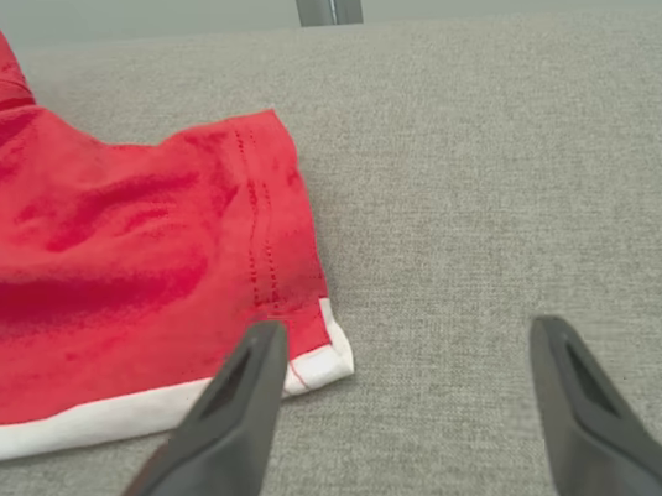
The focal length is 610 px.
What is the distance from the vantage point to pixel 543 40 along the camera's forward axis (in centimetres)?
32.1

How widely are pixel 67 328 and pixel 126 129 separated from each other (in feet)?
0.422

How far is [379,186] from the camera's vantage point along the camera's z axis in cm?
22.8

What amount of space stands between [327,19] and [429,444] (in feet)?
2.131

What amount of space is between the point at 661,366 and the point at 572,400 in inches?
3.49

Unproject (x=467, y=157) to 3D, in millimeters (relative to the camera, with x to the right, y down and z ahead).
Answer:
(53, -35, 234)

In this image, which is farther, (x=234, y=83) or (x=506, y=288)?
(x=234, y=83)

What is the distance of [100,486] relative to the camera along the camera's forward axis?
0.157 m

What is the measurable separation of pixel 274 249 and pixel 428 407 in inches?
2.37

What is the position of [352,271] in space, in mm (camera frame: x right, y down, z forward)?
(7, 8, 196)

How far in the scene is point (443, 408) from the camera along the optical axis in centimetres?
15.4

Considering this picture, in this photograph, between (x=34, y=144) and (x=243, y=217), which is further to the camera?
(x=34, y=144)

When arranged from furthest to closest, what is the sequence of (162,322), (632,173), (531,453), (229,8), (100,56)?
(229,8) > (100,56) > (632,173) > (162,322) > (531,453)

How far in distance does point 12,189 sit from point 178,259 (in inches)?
3.01

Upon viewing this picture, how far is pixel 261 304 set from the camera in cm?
16.9

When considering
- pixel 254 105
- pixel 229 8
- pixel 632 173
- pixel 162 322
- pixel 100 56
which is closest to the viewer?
pixel 162 322

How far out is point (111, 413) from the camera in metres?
0.162

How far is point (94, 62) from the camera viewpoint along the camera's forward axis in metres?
0.387

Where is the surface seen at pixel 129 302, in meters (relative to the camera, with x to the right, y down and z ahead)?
(-0.061, 0.017, 0.192)

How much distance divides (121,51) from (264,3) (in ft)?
1.179

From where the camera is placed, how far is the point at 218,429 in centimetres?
8.2

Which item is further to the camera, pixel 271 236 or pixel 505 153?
pixel 505 153

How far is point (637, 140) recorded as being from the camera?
0.745 ft
